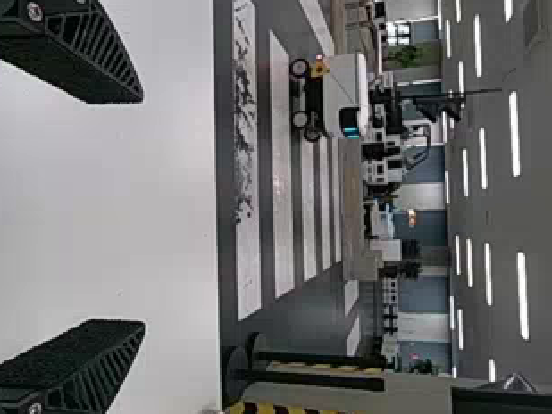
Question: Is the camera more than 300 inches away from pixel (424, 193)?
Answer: yes

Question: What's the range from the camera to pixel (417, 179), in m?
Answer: about 11.620 metres

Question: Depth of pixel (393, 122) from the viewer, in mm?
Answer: about 9314 millimetres

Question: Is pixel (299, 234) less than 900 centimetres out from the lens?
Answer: yes

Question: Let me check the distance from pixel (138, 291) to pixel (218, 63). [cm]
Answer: about 211.7 centimetres

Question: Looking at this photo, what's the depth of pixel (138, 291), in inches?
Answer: about 16.6 inches

